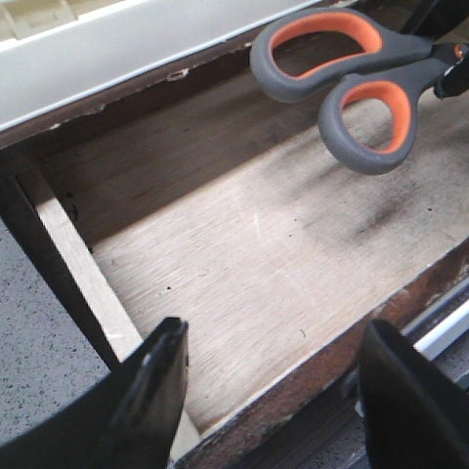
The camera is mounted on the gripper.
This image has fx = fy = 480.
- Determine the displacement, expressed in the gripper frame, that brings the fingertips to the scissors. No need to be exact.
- 6cm to the right, 6cm up, 13cm forward
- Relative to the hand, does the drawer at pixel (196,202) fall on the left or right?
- Left
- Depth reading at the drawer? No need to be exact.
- 27cm
